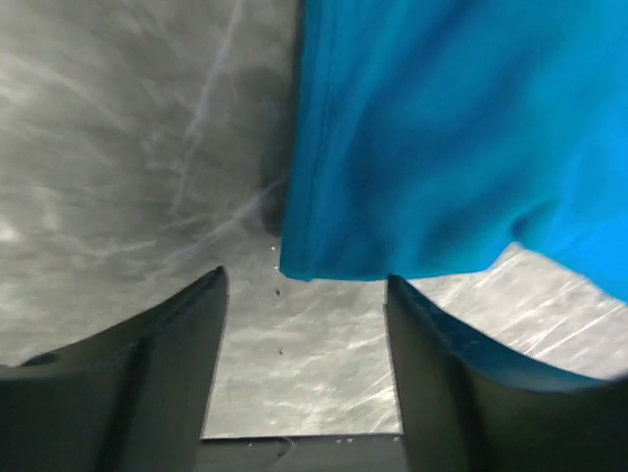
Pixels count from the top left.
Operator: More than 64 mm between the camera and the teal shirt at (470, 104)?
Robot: Yep
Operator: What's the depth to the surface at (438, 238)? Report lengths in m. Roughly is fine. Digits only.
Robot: 0.18
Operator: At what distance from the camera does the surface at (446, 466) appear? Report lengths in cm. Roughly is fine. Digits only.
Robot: 8
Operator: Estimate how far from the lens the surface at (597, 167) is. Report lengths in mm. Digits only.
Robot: 187
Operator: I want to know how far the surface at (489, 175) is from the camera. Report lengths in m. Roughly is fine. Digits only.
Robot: 0.16
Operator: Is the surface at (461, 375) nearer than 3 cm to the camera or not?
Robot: Nope
